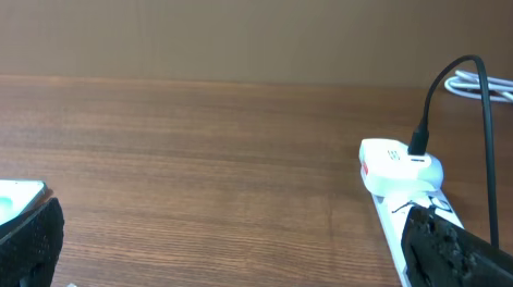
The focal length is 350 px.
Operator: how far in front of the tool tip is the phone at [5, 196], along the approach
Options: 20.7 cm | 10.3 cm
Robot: 20.7 cm
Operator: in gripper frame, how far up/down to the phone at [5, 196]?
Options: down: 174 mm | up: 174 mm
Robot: down: 174 mm
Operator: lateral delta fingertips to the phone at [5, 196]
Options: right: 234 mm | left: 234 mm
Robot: left: 234 mm
